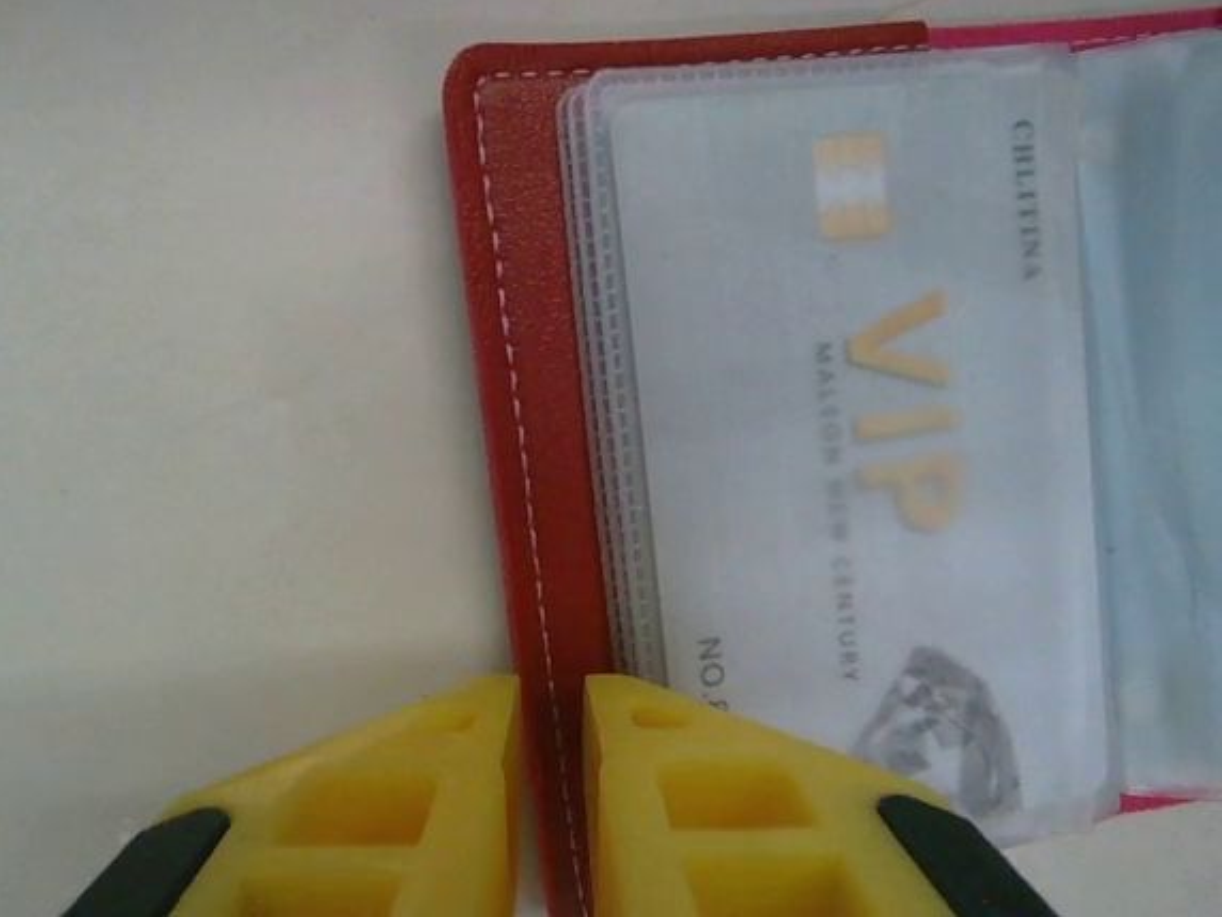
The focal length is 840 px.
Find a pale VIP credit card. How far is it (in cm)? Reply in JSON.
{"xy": [849, 234], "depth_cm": 8.7}
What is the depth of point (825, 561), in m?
0.090
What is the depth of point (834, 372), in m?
0.089
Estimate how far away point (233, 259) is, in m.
0.092
